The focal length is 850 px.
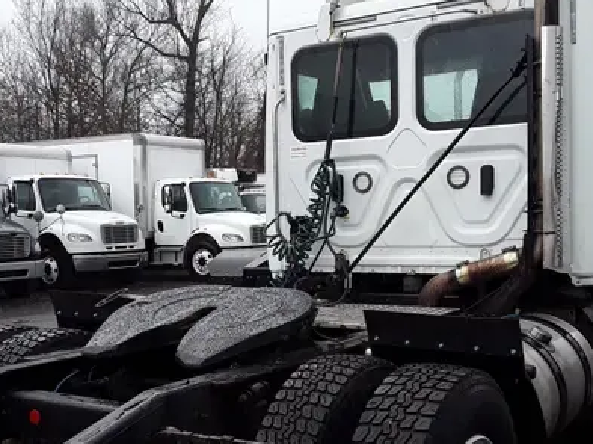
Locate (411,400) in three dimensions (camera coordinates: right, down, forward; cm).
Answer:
(38, 60, 284)

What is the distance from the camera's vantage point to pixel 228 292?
3.90 metres

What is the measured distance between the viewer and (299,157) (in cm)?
533

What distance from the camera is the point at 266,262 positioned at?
18.1 feet

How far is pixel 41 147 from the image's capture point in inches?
777

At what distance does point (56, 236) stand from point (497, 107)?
1309 cm

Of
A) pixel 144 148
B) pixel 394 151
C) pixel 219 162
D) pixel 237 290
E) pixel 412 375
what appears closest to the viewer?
pixel 412 375

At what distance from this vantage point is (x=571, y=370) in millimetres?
4230

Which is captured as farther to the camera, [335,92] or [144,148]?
[144,148]

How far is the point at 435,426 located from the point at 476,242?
2218 millimetres

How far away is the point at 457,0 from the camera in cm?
485

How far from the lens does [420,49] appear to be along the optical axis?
16.2 ft

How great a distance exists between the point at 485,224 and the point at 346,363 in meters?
1.99

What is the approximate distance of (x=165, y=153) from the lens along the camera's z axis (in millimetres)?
19415

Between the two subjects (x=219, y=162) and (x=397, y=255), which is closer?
(x=397, y=255)

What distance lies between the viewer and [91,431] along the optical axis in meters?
2.53

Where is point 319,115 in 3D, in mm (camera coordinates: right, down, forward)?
(137, -653, 5254)

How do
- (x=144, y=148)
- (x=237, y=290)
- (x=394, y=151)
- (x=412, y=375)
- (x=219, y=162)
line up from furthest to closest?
1. (x=219, y=162)
2. (x=144, y=148)
3. (x=394, y=151)
4. (x=237, y=290)
5. (x=412, y=375)

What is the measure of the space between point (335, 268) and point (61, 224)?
1246 centimetres

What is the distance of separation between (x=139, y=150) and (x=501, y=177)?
14982 millimetres

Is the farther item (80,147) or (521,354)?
(80,147)

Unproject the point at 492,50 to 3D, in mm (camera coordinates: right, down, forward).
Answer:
(1074, -938, 4750)

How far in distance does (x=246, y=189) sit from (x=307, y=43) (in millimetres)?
18937
